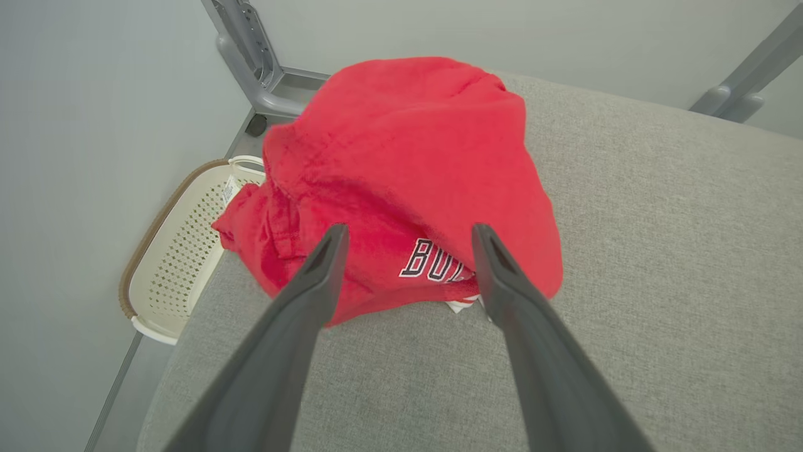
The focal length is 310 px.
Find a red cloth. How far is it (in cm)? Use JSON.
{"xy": [399, 161], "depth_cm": 16.0}
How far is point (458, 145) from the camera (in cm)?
17.7
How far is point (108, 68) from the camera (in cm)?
39.5
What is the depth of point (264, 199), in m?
0.234
